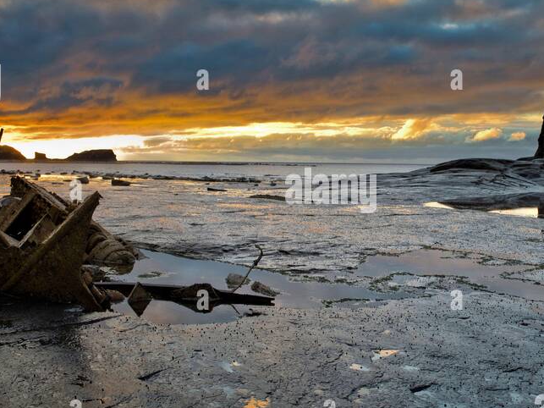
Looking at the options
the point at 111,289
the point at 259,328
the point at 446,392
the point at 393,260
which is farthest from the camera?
the point at 393,260

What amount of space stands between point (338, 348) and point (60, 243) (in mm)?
3437

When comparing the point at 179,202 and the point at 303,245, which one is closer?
the point at 303,245

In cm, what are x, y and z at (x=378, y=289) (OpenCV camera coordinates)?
(144, 114, 665)

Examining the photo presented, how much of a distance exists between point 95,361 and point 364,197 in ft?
66.9

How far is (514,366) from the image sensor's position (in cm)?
391

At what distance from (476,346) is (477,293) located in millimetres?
2034

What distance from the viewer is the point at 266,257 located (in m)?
9.08

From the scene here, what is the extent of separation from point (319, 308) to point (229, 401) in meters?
2.50

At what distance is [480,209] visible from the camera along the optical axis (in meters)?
18.1

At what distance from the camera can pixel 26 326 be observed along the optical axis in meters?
5.23

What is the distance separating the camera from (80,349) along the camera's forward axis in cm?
460

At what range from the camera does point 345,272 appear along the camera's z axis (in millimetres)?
7728

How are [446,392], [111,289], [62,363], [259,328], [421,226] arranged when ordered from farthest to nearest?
[421,226] > [111,289] > [259,328] > [62,363] > [446,392]

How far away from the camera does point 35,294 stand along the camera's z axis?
6.17 metres

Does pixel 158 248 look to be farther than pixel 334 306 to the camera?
Yes

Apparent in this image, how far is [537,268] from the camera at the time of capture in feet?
25.3

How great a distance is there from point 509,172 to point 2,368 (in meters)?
33.5

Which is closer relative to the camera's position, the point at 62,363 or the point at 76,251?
the point at 62,363

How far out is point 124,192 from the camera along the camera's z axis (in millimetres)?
27736

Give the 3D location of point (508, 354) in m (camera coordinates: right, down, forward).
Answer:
(2.07, 1.31, 4.17)

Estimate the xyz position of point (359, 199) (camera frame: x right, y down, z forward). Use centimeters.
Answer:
(403, -20, 2285)

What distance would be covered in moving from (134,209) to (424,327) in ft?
47.6
